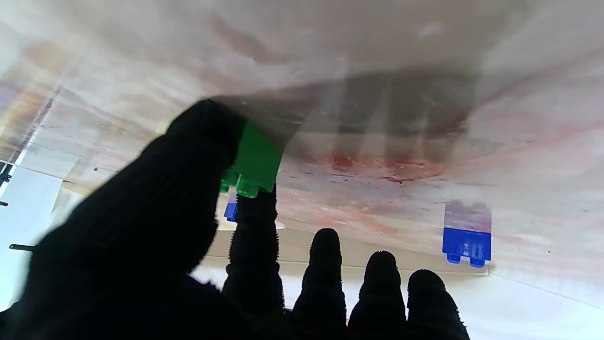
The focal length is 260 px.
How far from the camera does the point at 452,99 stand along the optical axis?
0.06 m

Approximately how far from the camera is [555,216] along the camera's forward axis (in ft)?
0.41

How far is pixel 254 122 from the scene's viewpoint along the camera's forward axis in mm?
96

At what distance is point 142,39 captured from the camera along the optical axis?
67 millimetres

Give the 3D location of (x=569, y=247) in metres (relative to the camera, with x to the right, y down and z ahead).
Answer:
(0.184, 0.051, 0.176)

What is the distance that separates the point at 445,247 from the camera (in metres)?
0.20

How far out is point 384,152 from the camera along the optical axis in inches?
3.85

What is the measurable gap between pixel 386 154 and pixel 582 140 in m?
0.05

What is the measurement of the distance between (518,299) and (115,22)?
0.49 meters

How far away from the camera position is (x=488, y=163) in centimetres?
9.0

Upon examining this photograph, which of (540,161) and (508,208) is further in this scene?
(508,208)

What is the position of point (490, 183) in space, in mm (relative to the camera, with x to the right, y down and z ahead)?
(76, 4, 105)

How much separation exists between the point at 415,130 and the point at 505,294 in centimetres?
40.7

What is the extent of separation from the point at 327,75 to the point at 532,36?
4.0 centimetres

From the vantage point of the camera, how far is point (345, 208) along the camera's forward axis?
0.20m

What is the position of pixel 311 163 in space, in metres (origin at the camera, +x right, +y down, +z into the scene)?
(0.003, -0.005, 0.126)

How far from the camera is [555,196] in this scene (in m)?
0.10

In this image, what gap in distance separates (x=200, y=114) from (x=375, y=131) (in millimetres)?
56

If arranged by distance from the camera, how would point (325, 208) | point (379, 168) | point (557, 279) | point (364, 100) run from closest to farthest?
1. point (364, 100)
2. point (379, 168)
3. point (325, 208)
4. point (557, 279)

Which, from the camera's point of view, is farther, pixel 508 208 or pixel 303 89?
pixel 508 208

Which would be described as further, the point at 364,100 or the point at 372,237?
the point at 372,237

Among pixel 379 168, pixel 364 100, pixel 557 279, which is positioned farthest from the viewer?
pixel 557 279
